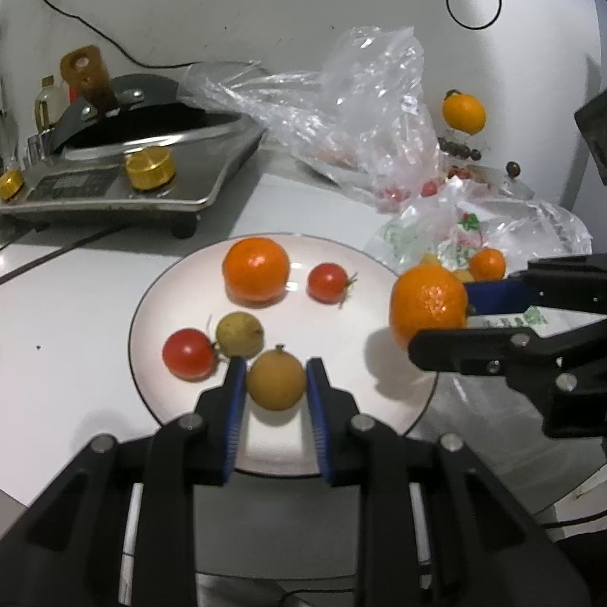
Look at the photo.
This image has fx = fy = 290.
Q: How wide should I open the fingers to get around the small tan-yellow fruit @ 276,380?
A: 0.024 meters
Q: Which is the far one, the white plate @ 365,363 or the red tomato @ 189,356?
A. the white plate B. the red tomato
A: A. the white plate
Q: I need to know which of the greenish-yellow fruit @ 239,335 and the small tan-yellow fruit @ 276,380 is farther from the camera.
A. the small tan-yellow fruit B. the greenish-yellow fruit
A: B. the greenish-yellow fruit
